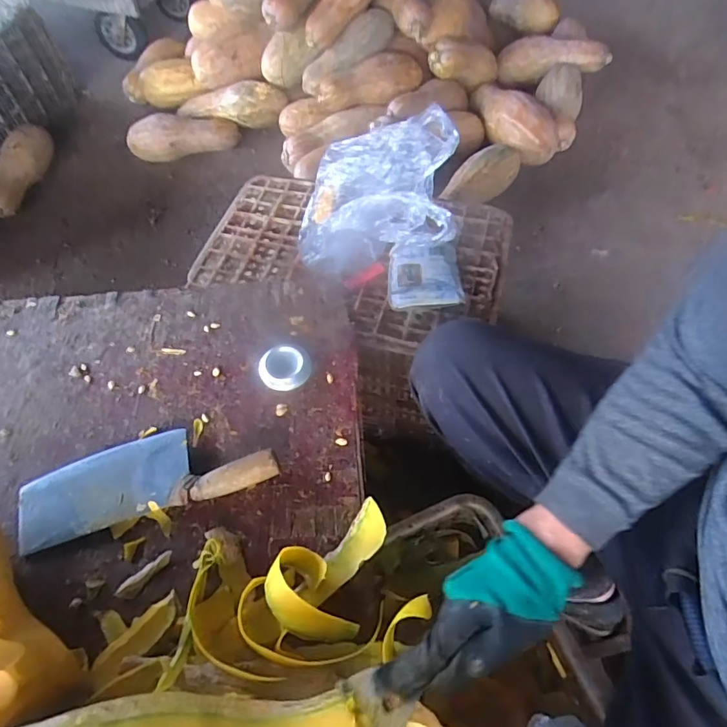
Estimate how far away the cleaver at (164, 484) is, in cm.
53.2
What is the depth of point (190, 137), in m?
1.408
